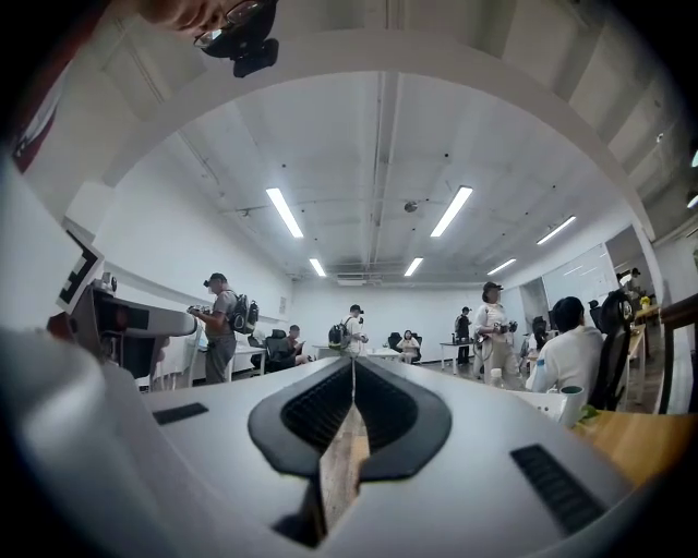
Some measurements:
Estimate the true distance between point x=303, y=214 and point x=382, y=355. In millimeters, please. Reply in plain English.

The Euclidean distance from point x=303, y=214 to point x=382, y=355 measures 3149 millimeters.

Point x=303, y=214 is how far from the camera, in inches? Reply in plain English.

Point x=303, y=214 sits 126.6 inches from the camera.

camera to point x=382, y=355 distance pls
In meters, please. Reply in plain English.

Point x=382, y=355 is at a depth of 2.716 meters.

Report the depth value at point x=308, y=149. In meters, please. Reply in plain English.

The depth of point x=308, y=149 is 1.955 meters.

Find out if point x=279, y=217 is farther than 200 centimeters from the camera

Yes.

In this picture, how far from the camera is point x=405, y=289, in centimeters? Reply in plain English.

From the viewpoint of this photo, point x=405, y=289 is 567.9 centimeters away.

